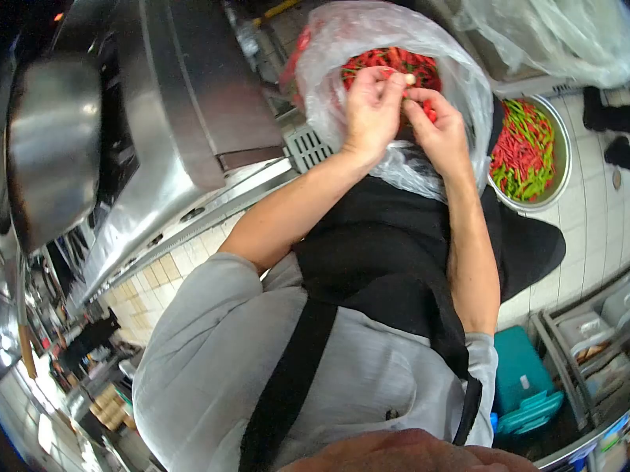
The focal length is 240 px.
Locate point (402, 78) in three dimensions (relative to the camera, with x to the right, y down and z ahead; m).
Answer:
(0.110, -0.208, 0.254)

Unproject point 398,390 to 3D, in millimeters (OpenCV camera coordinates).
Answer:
(66, 127, 160)

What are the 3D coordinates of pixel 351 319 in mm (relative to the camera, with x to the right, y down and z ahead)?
(33, 77, 209)

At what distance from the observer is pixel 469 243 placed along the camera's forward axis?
283 millimetres

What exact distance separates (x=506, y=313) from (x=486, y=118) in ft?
3.91

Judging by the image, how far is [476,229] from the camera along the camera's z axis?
0.906ft

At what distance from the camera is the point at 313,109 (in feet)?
1.08

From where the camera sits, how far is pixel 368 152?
0.28 meters

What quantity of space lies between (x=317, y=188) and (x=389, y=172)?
116mm

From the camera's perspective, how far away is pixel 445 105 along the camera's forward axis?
0.25m

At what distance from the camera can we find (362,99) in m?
0.26

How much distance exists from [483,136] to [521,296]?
113.3 cm

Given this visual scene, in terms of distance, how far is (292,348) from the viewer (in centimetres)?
15.5

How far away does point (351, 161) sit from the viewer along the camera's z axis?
289mm

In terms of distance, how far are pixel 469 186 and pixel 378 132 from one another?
143mm

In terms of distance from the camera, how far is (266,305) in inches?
8.45

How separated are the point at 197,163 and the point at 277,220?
0.13m
